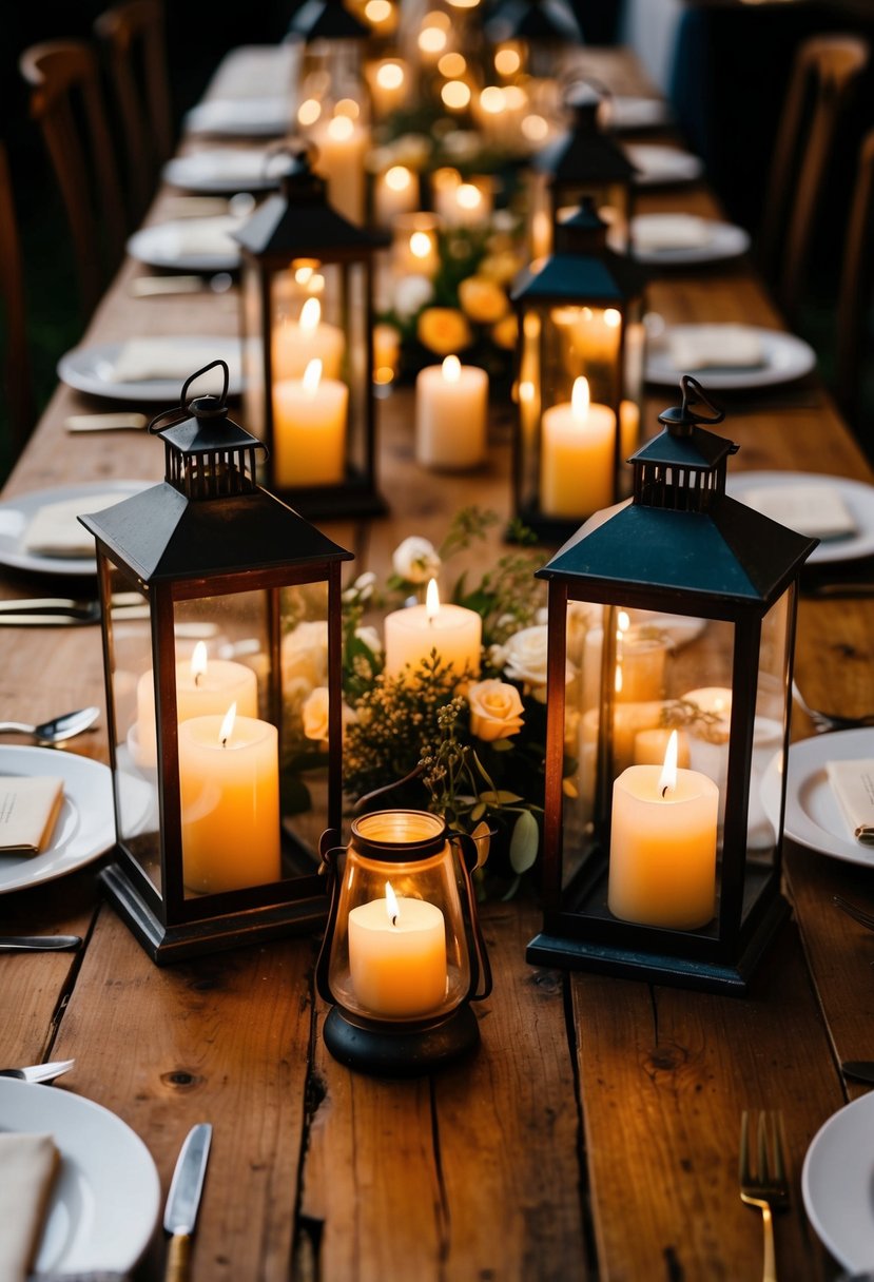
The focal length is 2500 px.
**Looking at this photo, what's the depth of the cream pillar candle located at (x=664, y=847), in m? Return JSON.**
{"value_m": 1.75}

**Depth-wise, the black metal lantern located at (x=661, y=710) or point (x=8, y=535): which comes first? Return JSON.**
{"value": "black metal lantern located at (x=661, y=710)"}

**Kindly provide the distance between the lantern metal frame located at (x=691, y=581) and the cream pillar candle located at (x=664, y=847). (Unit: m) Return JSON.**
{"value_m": 0.20}

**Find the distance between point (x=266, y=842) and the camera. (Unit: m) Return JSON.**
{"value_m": 1.82}

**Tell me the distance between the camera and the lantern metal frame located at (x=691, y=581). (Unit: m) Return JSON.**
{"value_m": 1.69}

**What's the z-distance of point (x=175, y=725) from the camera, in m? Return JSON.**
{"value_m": 1.75}

